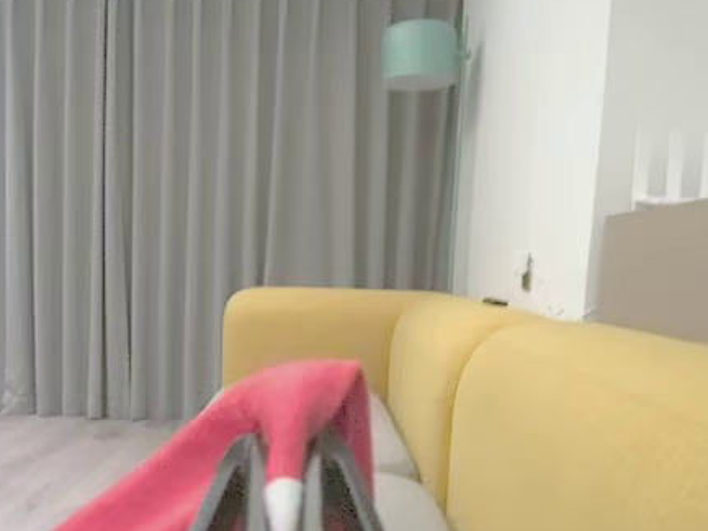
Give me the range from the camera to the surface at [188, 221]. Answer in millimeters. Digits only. 3684
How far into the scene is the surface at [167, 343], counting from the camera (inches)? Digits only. 145
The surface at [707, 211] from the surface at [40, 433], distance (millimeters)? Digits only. 2753
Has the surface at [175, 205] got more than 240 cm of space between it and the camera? yes
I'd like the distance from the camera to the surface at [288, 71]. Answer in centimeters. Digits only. 372
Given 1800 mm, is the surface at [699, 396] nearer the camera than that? yes
